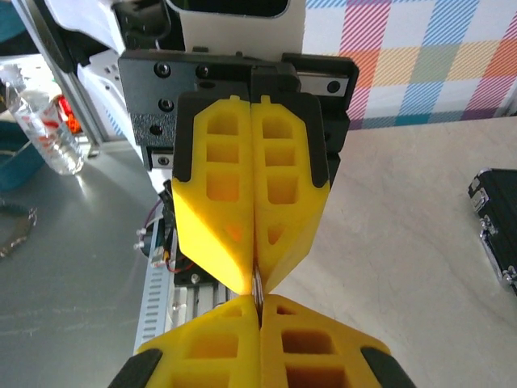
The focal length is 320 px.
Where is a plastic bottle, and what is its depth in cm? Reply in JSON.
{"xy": [29, 101], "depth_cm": 57.0}
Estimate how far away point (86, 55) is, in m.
0.40
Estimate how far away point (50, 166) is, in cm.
66.5
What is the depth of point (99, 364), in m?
0.43
